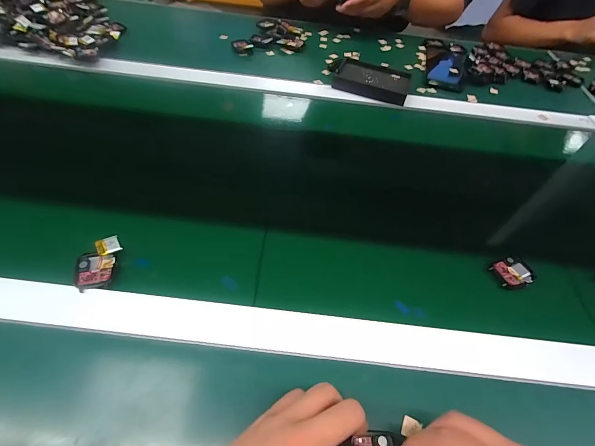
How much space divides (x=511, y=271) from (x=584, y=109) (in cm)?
52.1

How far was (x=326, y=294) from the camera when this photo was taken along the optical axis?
0.348 meters

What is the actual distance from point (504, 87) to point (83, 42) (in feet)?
2.711

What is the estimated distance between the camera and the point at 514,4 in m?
0.958

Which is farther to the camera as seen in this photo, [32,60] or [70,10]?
[70,10]

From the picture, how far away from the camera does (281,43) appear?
659mm

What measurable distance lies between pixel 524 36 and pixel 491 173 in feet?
1.433

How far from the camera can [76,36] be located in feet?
1.880

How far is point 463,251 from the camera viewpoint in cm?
95.7

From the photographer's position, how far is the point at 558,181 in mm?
679

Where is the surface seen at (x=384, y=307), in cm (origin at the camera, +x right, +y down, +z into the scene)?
(9.3, 9.0, 33.4)

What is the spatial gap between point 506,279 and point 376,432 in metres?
0.229

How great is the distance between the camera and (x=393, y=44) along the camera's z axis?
2.404ft

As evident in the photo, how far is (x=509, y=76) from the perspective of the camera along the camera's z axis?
26.60 inches

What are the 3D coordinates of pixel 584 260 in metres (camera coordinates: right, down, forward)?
(0.597, 0.078, 0.659)

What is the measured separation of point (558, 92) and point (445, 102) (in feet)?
0.959

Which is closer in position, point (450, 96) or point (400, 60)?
point (450, 96)

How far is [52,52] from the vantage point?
55.0 cm

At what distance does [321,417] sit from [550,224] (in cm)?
75.1

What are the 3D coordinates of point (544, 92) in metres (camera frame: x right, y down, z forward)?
(0.517, -0.274, 0.660)

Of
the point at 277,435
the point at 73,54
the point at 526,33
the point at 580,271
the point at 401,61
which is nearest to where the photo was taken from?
the point at 277,435

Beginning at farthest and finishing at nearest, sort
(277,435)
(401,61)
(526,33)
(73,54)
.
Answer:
(526,33) → (401,61) → (73,54) → (277,435)
